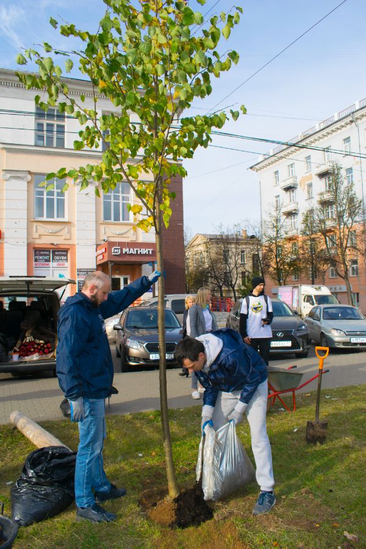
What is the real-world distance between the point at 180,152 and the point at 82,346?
6.72 ft

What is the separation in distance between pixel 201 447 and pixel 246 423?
2568mm

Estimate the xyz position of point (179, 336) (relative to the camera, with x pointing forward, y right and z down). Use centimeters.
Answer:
(1108, -8, 153)

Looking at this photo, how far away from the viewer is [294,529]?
329 cm

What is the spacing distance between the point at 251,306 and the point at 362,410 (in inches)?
89.1

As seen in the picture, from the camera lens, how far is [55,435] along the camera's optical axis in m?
5.59

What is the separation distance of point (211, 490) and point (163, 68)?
3523 millimetres

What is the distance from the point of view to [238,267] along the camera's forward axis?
5397cm

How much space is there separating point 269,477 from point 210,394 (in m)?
0.80

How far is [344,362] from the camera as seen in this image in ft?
37.2

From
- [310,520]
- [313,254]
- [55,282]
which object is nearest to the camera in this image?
[310,520]

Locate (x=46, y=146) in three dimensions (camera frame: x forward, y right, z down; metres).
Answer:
(24.41, -7.42, -6.99)

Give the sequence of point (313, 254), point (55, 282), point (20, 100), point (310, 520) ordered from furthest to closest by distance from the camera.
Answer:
1. point (313, 254)
2. point (20, 100)
3. point (55, 282)
4. point (310, 520)

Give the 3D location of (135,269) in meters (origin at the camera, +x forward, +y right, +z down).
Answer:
(25.36, -2.71, -0.26)

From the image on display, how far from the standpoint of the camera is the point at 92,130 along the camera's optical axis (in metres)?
4.33

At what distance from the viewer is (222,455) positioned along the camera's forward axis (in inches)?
144

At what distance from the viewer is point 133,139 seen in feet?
14.9

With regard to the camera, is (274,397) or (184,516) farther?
(274,397)

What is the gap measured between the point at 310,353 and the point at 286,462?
31.1 feet

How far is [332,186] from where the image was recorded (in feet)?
120

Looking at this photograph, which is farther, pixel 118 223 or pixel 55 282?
pixel 118 223

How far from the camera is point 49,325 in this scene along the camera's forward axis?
10625mm

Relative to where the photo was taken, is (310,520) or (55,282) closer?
(310,520)
